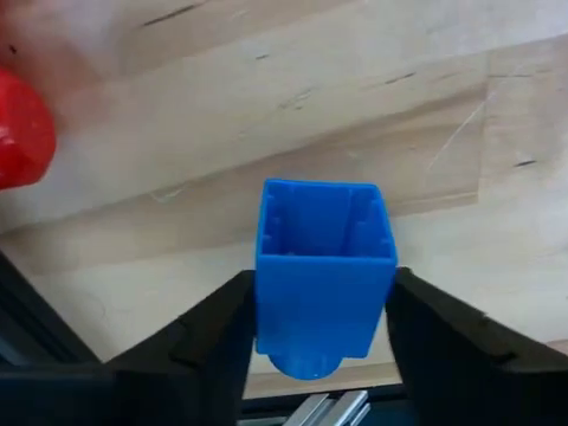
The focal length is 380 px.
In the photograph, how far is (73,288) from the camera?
13.9cm

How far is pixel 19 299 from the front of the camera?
13.2 centimetres

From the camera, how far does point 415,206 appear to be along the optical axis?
0.11 metres

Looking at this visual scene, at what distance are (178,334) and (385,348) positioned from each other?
11.3cm

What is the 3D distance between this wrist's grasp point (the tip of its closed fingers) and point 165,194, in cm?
5.2

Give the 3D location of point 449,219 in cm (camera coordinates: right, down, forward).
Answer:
(5.0, 0.2, 11.6)

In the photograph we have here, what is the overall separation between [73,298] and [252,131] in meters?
0.10

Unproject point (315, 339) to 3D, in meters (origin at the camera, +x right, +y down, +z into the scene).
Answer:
(0.008, 0.033, 0.101)

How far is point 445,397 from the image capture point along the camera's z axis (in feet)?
0.23

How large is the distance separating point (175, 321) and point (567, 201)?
0.11 m

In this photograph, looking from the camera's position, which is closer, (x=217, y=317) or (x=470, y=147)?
(x=217, y=317)

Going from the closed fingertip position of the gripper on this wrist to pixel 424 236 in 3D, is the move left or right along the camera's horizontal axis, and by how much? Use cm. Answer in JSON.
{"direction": "right", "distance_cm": 3.4}

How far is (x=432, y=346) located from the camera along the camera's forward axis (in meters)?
0.07

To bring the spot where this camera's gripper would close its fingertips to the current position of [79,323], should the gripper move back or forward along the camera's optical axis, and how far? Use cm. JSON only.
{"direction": "forward", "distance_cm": 4.2}

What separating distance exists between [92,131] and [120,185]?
17mm

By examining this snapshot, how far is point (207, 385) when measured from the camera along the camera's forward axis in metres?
0.06

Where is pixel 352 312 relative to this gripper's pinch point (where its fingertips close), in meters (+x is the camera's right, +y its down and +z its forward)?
(0.006, 0.004, -0.015)

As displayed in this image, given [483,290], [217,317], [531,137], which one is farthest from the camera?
[483,290]

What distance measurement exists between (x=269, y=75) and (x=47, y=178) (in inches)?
2.80

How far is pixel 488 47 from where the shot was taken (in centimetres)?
8.6

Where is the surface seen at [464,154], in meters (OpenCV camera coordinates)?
(0.049, -0.016, 0.103)

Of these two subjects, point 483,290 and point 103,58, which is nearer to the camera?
point 103,58

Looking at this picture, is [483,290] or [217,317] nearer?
[217,317]

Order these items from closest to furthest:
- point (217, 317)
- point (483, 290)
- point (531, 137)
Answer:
point (217, 317)
point (531, 137)
point (483, 290)

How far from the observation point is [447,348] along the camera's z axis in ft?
0.23

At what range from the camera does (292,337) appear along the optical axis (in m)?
0.10

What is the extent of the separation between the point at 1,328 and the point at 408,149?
0.14m
